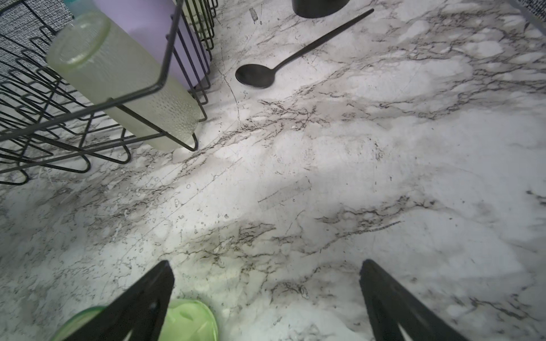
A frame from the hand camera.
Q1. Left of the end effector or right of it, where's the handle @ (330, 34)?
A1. Pretty sure it's right.

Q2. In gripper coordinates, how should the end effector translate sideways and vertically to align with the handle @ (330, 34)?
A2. You'd move 8.6 cm right and 12.1 cm up.

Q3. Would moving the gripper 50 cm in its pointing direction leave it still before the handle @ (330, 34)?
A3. No.

